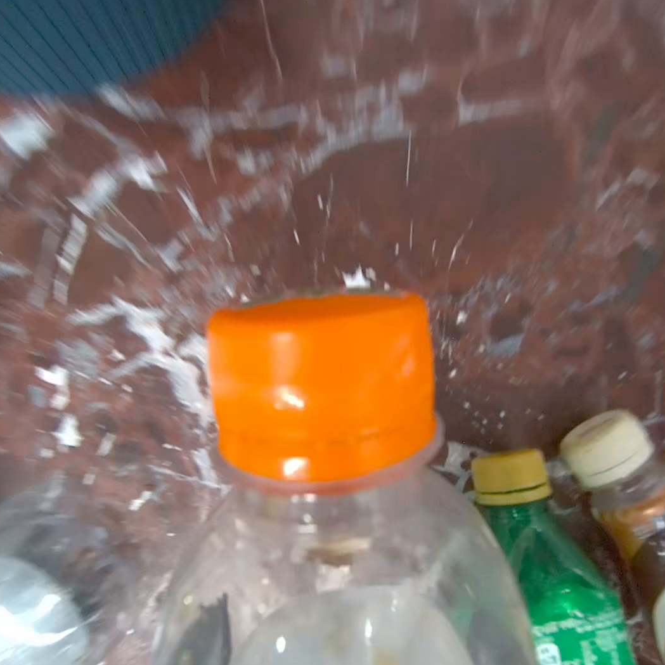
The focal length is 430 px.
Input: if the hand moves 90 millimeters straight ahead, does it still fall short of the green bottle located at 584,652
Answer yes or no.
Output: no
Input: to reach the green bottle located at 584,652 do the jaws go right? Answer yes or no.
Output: yes
